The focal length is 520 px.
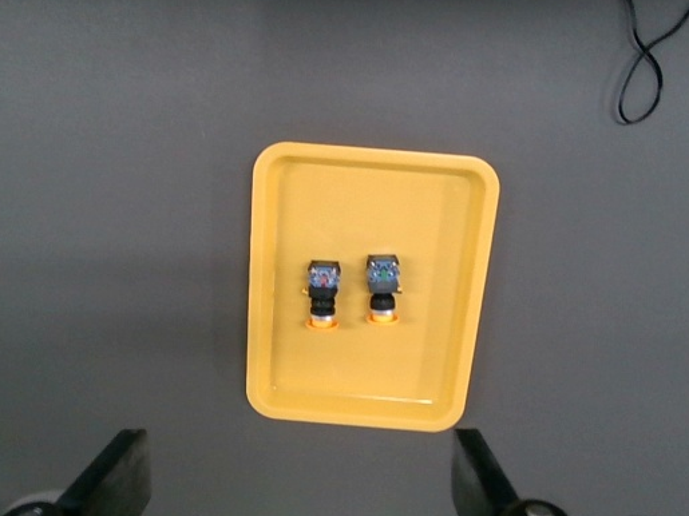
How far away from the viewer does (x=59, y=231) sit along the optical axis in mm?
605

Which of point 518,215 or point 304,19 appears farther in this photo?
point 518,215

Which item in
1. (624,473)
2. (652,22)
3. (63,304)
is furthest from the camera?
(624,473)

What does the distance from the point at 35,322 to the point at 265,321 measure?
29.8 cm

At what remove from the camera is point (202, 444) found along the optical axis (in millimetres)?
676

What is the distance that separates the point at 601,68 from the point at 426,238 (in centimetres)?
25.5

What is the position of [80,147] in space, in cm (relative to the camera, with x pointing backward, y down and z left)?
(-58.0, -12.7, 30.2)

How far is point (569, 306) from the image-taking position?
62.3 centimetres

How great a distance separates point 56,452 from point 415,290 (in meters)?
0.531

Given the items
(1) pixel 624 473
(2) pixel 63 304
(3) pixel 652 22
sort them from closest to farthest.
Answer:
(3) pixel 652 22 < (2) pixel 63 304 < (1) pixel 624 473

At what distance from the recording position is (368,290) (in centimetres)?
61.7

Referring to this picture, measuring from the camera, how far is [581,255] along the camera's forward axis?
0.607 meters

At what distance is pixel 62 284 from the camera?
62.2 cm

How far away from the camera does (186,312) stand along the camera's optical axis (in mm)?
630

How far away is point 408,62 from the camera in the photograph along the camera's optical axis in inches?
21.85

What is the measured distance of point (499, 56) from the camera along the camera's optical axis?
553 mm

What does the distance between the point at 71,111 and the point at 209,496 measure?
0.524 meters

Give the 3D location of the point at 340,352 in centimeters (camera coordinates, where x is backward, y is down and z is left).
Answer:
(-63.9, 11.7, 0.5)

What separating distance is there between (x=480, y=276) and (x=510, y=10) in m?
0.281

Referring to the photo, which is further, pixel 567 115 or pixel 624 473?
pixel 624 473

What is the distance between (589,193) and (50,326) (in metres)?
0.667

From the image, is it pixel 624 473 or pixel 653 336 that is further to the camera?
pixel 624 473

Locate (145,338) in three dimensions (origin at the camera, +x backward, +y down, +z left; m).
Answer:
(-0.639, 0.102, 0.251)
